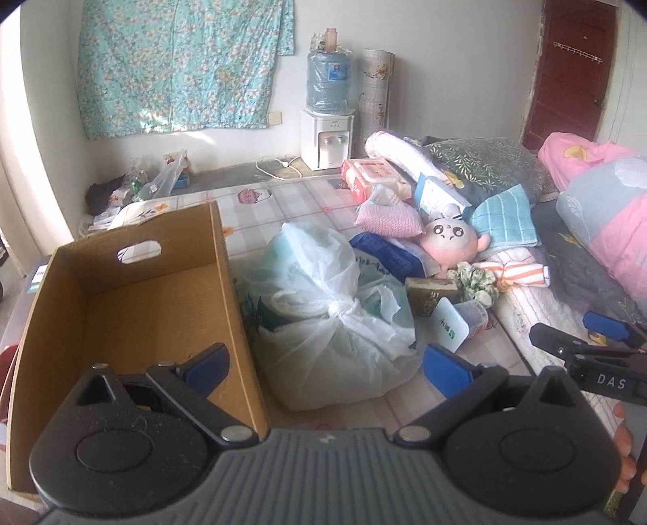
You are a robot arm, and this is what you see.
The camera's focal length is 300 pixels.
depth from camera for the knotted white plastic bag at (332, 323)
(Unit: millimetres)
approx. 305 mm

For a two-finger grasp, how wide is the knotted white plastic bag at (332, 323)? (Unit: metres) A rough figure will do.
approx. 0.18 m

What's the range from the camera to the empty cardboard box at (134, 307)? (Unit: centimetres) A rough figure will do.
approx. 41 cm

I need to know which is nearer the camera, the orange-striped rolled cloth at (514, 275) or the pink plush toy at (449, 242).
the orange-striped rolled cloth

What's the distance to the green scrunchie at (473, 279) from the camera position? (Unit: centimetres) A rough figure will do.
approx. 40 cm

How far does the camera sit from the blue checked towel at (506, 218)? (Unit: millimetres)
approx. 452 mm

